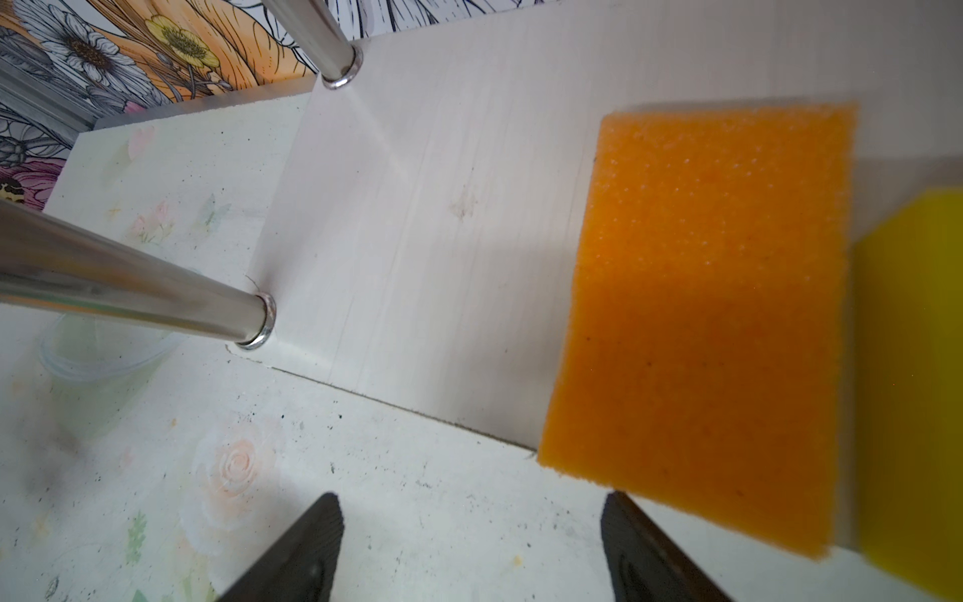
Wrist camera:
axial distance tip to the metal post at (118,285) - 6 cm
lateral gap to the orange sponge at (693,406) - right by 6 cm
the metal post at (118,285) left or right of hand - left
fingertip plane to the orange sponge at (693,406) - 1 cm
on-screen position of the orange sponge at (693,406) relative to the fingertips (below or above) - above
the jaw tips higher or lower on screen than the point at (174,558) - higher
